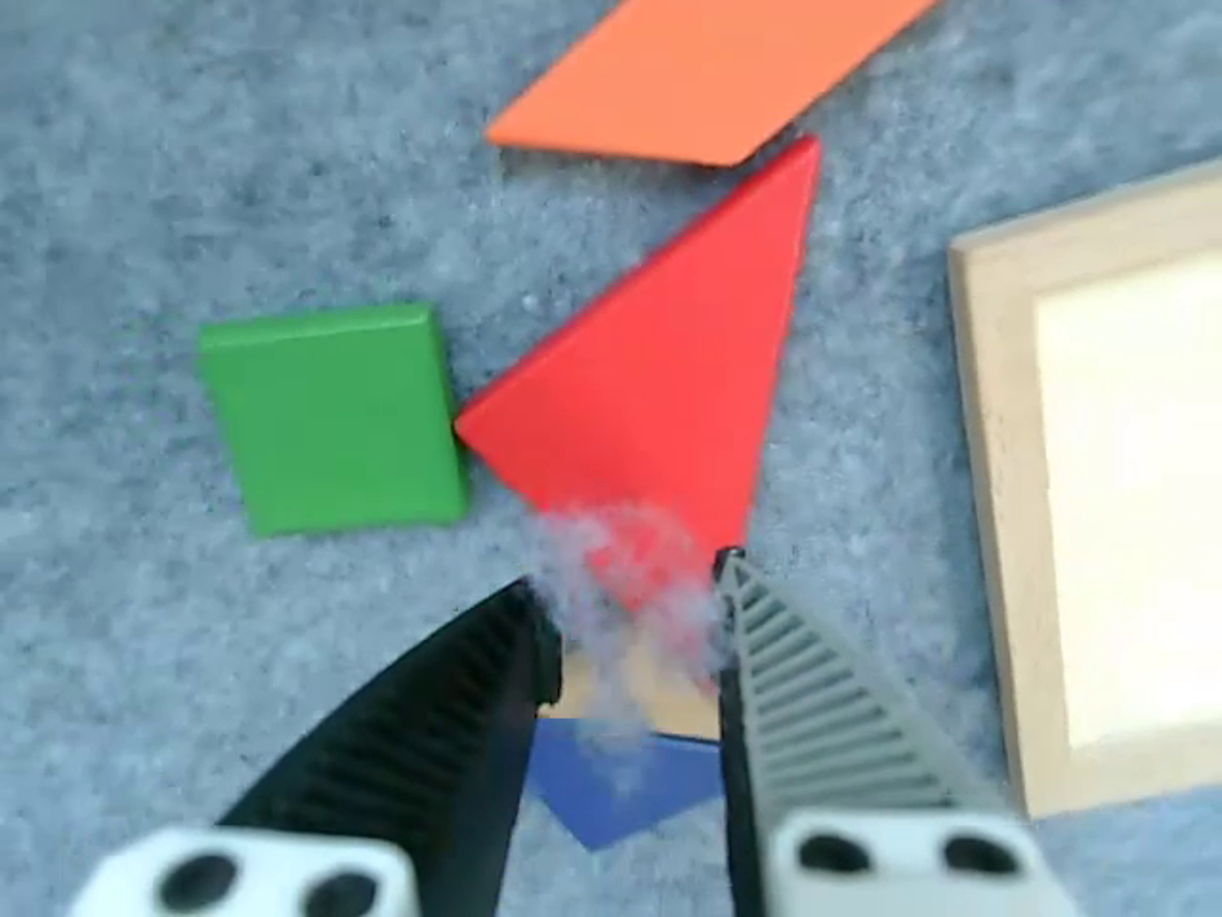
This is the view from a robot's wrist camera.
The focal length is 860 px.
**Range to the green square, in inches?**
around 5.2 inches

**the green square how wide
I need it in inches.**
around 1.4 inches

